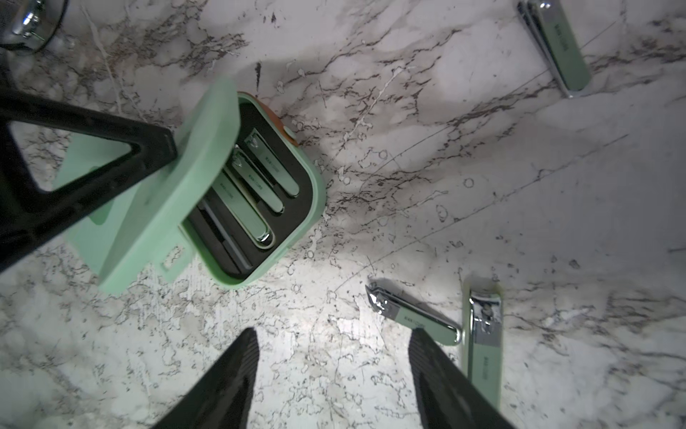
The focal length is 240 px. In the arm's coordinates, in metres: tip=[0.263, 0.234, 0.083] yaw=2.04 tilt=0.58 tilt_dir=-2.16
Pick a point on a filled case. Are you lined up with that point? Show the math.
Filled case: at (313, 193)
Where the gripper would land: (366, 296)
Gap right in the image ≈ -0.034 m
Gap up in the image ≈ 0.063 m
Image right, in the arm's axes = (cos(yaw), sin(yaw)) = (cos(2.04), sin(2.04)) = (-0.452, 0.892)
Image up, in the arm's axes = (-sin(yaw), cos(yaw)) = (-0.892, -0.452)
Move = gap right · image right + gap up · image up = -0.034 · (-0.452, 0.892) + 0.063 · (-0.892, -0.452) = (-0.041, -0.059) m
Target = tip + move = (0.263, 0.234) + (-0.041, -0.059) = (0.222, 0.175) m
Distance to move = √((-0.041)² + (-0.059)²) = 0.072 m
Lined up (within 0.02 m)? 0.072 ≥ 0.02, so no
